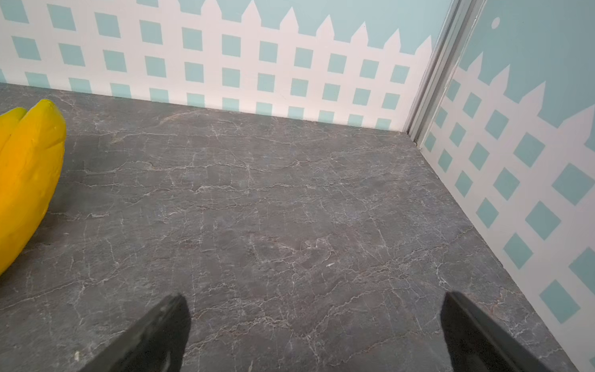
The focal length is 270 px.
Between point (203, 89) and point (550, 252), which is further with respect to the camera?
point (203, 89)

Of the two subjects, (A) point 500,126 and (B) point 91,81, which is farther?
(B) point 91,81

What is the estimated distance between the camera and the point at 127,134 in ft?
1.187

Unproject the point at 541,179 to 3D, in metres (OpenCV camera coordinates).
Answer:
(0.279, -0.008, 0.288)

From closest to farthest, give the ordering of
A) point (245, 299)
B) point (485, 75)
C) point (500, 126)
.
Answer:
1. point (245, 299)
2. point (500, 126)
3. point (485, 75)

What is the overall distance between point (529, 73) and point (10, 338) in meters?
0.524

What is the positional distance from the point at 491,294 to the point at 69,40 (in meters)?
0.640

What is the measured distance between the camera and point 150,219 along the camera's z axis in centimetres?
26.9

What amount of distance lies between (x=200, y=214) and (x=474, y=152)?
386 mm

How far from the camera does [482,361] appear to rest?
70 millimetres

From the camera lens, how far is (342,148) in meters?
0.411

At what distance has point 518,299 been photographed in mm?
255

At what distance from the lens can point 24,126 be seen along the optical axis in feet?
0.792

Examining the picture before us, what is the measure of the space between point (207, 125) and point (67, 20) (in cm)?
25.5

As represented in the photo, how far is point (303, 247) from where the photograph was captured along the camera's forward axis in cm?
26.9

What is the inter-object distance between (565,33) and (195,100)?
0.523 metres

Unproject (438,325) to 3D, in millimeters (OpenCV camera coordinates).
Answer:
(119, 108, 228)

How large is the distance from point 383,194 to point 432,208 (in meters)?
0.064

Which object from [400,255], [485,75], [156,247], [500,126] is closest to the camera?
[156,247]

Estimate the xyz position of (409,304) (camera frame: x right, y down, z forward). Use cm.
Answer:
(9.8, 9.6, 23.8)

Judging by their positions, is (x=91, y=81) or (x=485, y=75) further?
(x=91, y=81)

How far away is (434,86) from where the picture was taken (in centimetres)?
45.7

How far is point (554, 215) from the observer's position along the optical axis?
0.901 ft
